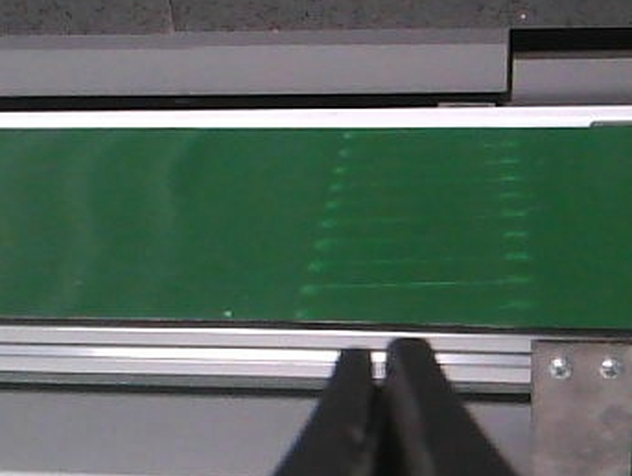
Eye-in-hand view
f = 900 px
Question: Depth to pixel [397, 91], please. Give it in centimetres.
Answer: The depth is 61.4 cm.

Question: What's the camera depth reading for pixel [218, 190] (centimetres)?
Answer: Approximately 38.9 cm.

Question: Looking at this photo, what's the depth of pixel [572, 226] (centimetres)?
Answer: I'd say 34.2 cm.

